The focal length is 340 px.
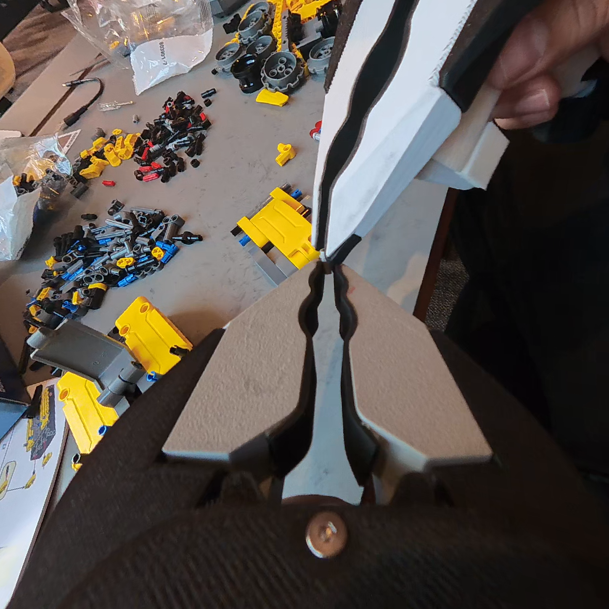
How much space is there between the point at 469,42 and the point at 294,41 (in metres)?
0.311

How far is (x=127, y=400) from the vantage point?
0.599ft

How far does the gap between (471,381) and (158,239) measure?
26.5cm

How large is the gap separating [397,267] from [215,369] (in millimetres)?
134

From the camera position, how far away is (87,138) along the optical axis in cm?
43.4

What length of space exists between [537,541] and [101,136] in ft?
1.687

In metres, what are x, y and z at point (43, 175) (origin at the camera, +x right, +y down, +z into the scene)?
(-0.268, -0.135, 0.373)

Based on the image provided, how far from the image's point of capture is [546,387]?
241 millimetres

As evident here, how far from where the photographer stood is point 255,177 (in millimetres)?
274

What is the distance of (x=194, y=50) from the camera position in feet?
1.305

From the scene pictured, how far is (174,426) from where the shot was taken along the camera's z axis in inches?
2.84

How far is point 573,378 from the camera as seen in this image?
0.226 m

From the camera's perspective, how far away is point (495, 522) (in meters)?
0.053

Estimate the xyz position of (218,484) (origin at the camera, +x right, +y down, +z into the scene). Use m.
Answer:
(-0.015, 0.032, 0.062)

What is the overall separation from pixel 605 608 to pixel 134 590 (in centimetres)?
6.2

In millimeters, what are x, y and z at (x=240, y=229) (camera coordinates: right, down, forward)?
(-45, -55, 249)

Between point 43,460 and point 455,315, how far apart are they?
40.6cm

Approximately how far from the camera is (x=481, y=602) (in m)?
0.043
